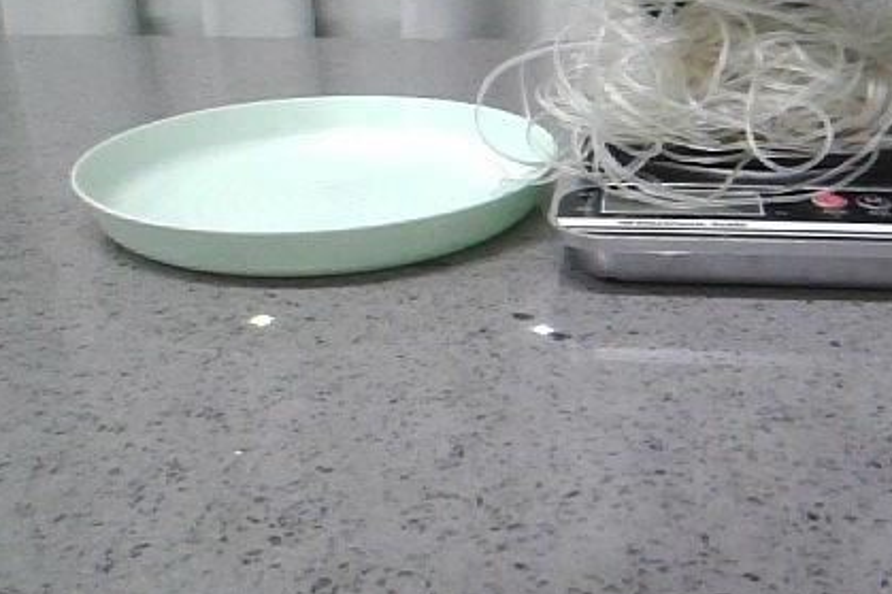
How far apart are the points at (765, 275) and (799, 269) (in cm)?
1.1
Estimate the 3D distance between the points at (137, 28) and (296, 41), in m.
0.13
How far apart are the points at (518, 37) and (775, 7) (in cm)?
50.7
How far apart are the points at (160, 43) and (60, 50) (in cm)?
7.6
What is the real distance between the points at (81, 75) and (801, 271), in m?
0.65
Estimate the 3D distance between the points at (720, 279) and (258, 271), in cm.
14.9
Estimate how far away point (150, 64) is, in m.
0.82
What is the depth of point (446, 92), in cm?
77.9
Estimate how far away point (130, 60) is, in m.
0.79
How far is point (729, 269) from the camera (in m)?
0.34
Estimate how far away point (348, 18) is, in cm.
80.5
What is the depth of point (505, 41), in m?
0.83
